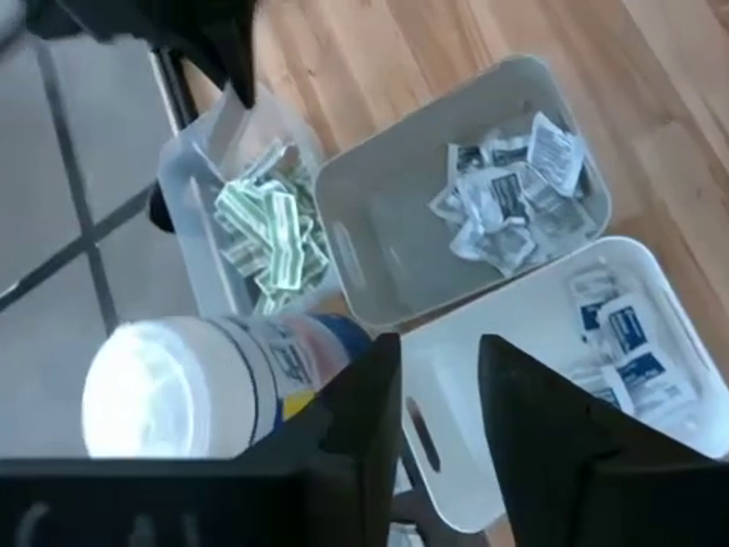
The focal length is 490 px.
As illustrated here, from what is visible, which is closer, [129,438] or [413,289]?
[129,438]

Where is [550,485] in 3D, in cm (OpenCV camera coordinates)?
(2.7, 3.0, 6.8)

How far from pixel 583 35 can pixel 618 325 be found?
22.9 centimetres

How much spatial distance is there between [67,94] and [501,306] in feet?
7.620

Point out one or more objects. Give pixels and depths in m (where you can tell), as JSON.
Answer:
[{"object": "white tray", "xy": [710, 415]}, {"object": "grey tray", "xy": [374, 215], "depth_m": 0.448}, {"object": "canister", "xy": [176, 401], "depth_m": 0.266}]

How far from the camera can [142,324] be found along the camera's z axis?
0.947ft

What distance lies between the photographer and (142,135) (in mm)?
1886

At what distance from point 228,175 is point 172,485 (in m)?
0.517

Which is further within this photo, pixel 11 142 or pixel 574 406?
pixel 11 142

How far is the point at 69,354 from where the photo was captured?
2021mm

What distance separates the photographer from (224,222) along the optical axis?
18.58 inches

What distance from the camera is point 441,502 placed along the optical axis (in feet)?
1.082

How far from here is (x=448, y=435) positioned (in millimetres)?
382

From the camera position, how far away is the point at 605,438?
6.0 cm

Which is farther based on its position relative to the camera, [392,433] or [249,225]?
[249,225]

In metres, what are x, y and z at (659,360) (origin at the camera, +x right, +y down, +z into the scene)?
(0.207, 0.061, 0.327)

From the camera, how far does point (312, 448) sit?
2.36 inches

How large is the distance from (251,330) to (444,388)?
0.174m
